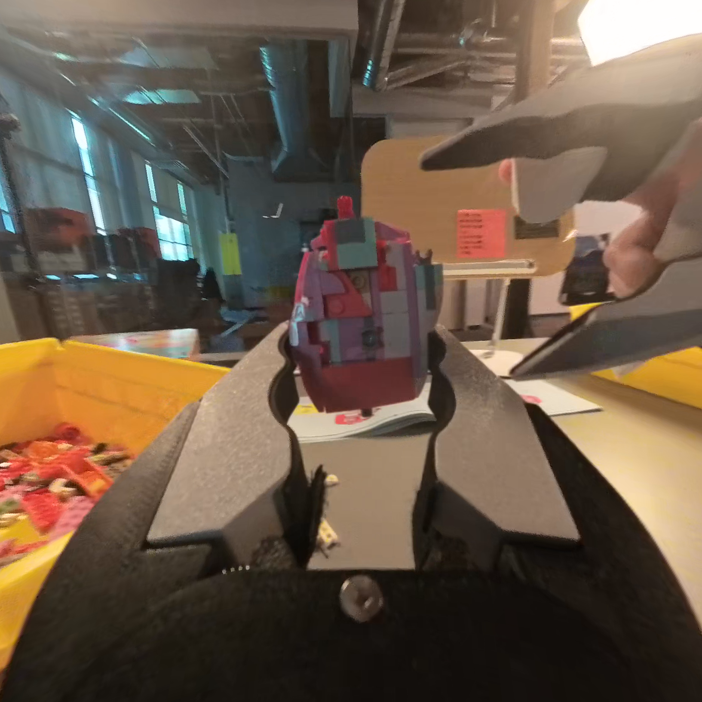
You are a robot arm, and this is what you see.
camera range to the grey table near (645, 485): 26.0cm
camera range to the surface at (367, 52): 297.5cm
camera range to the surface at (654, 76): 12.1cm
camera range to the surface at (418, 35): 299.3cm
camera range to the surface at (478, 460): 7.4cm
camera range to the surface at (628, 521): 6.1cm
